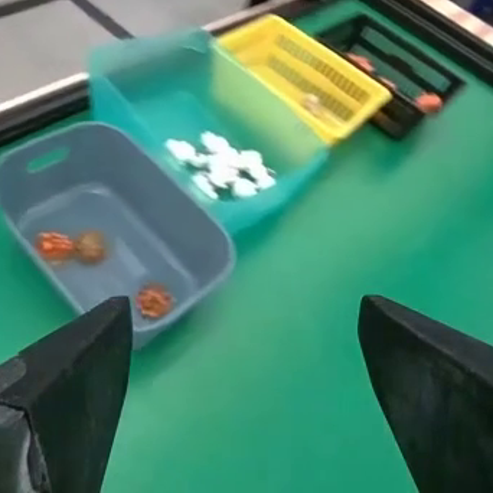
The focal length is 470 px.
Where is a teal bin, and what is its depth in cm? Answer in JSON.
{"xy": [175, 90], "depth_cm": 47.2}
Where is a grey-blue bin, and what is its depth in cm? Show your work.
Location: (78, 183)
Endpoints: (46, 274), (165, 174)
Apparent size = √((165 − 46)² + (274 − 174)²) = 155 px
Real size ≈ 11.0 cm
Depth = focal length × real size / apparent size = 470 × 11.0 / 155 = 33.4 cm
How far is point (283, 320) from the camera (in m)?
0.360
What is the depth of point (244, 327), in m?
0.348
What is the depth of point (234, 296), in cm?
36.2
